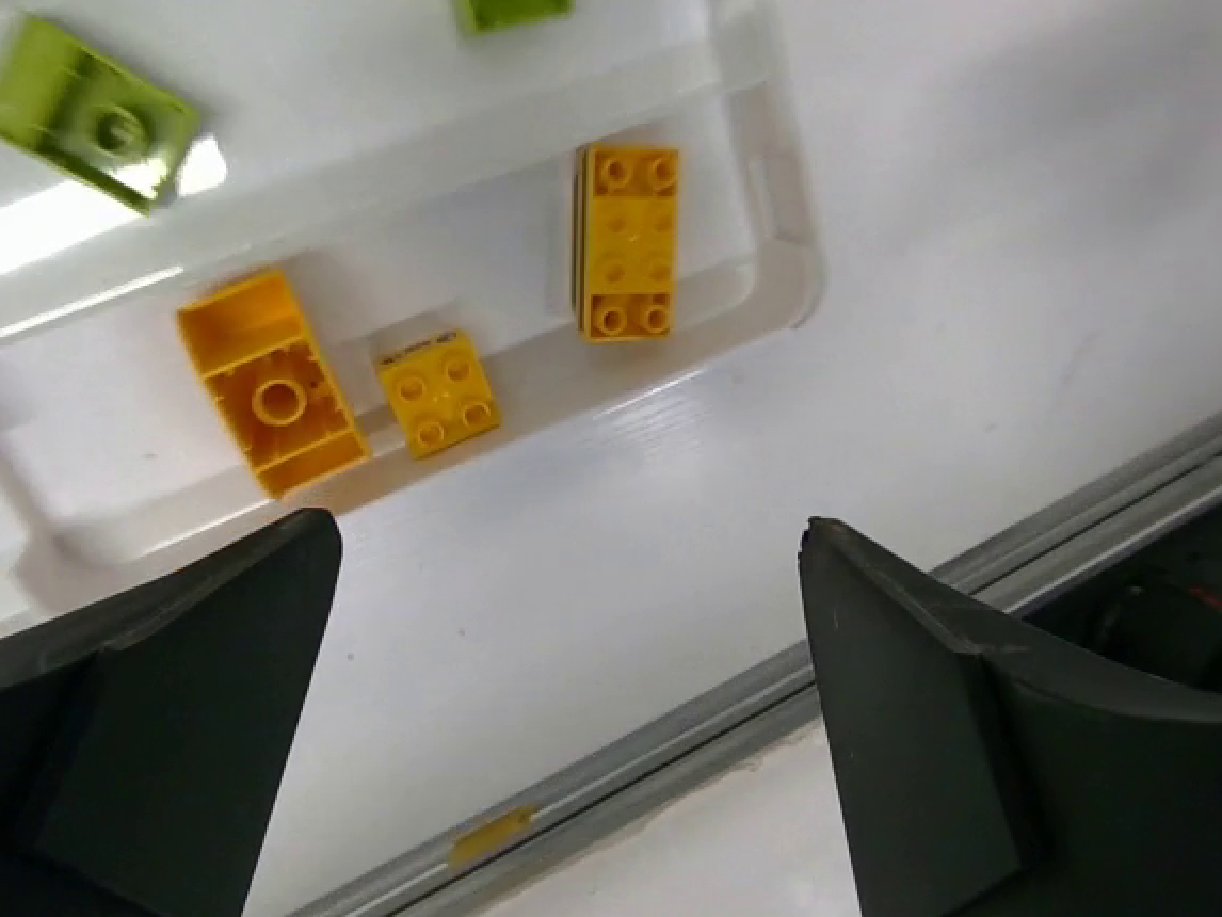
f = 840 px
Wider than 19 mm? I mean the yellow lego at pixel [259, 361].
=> Yes.
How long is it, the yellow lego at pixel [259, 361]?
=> 59 mm.
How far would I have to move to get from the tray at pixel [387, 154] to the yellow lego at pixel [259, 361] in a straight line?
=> 79 mm.
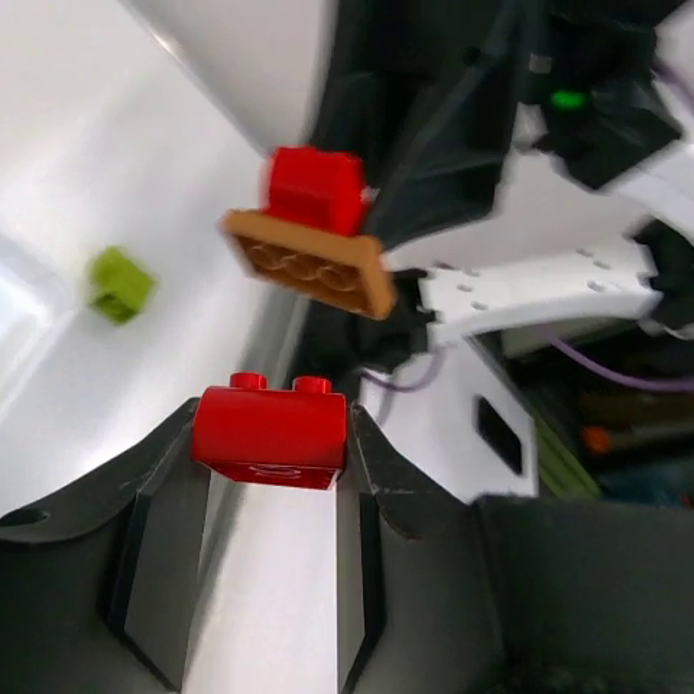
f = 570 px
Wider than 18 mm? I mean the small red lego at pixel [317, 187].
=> Yes.
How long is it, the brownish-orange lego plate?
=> 64 mm.
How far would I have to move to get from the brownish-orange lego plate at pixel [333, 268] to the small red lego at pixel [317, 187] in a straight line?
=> 27 mm.
